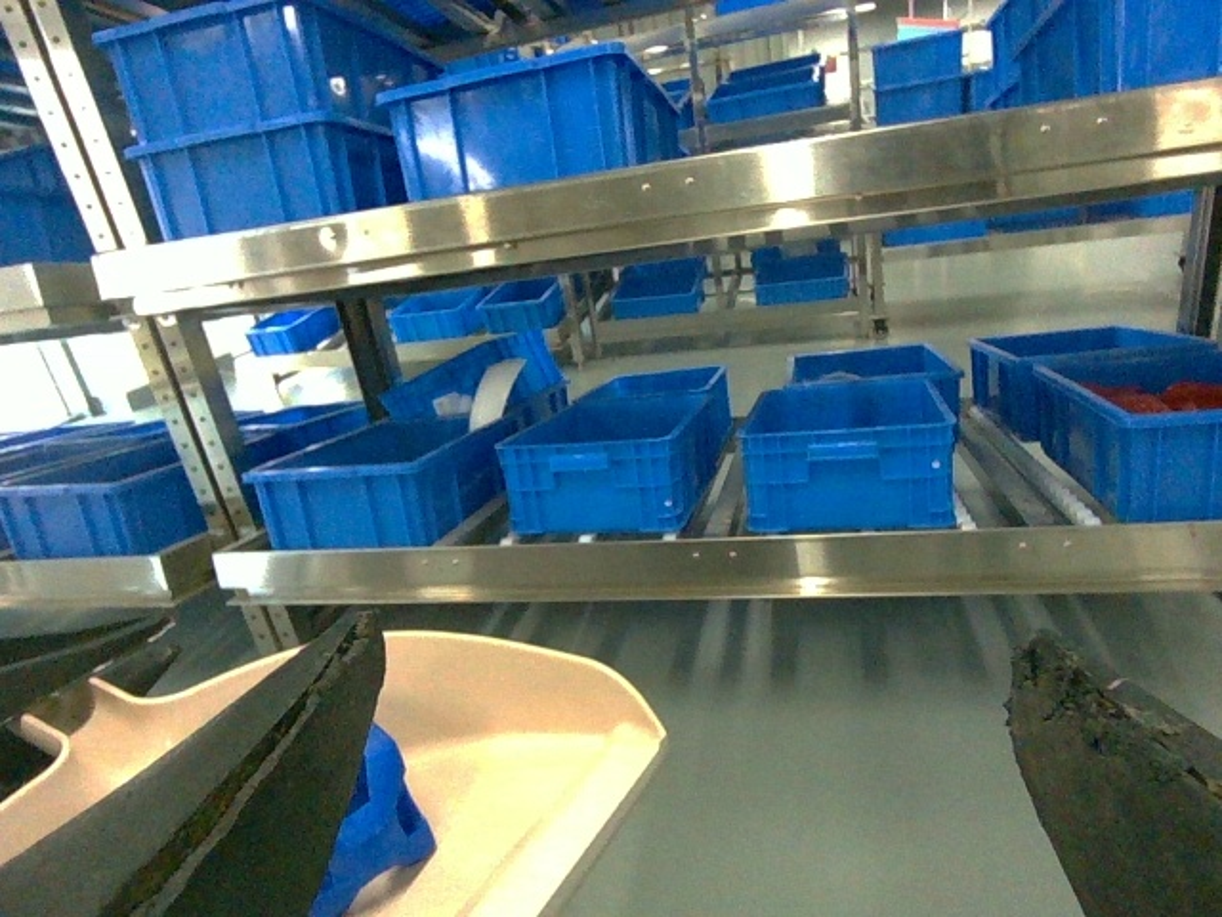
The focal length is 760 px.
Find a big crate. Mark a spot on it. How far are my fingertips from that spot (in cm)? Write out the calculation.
Where the fingertips would meet: at (692, 647), depth ≈ 10.1 cm
Big crate: at (850, 453), depth ≈ 115.9 cm
Forward = object depth − fingertip depth = 115.9 − 10.1 = 105.8 cm
Right of the fingertips ≈ 33.4 cm
Down from the fingertips ≈ -5.5 cm
Total distance = √(forward² + right² + down²) = √(105.8² + 33.4² + (-5.5)²) = 111.1 cm
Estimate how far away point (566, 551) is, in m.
1.253
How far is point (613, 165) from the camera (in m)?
1.031
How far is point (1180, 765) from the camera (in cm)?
7.4
